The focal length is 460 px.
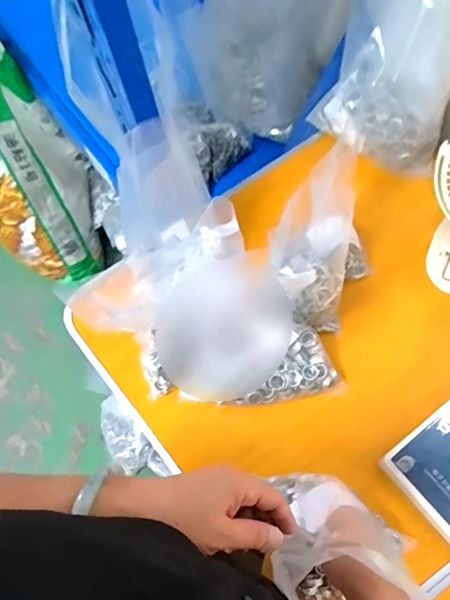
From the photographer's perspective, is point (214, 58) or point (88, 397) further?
point (88, 397)

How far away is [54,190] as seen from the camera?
139.5 centimetres

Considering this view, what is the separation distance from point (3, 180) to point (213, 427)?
3.166 feet

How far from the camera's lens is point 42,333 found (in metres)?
1.439

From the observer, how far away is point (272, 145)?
0.957m

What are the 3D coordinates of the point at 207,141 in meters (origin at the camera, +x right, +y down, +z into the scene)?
(-0.019, -0.243, 0.950)

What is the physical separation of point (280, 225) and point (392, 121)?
0.269m

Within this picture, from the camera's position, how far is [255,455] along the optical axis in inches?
22.72

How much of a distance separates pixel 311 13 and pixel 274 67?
0.278ft

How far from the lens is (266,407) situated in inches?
22.98

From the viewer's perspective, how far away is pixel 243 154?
0.958 metres

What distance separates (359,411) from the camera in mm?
569

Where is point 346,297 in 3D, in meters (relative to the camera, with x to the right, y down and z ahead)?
(0.171, 0.007, 0.656)

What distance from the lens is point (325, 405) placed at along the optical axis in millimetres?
581

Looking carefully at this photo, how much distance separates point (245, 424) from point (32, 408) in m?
1.006

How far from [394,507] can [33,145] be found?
3.925ft

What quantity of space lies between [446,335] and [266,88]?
1.680 feet

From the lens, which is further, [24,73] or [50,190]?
[50,190]

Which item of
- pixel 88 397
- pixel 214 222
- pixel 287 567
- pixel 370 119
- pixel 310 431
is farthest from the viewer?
pixel 88 397

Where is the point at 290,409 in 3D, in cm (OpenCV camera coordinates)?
(8.5, 14.6, 58.2)

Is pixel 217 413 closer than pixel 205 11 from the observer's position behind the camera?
Yes

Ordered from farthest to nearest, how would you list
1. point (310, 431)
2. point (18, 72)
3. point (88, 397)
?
point (88, 397) > point (18, 72) > point (310, 431)

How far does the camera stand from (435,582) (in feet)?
1.445
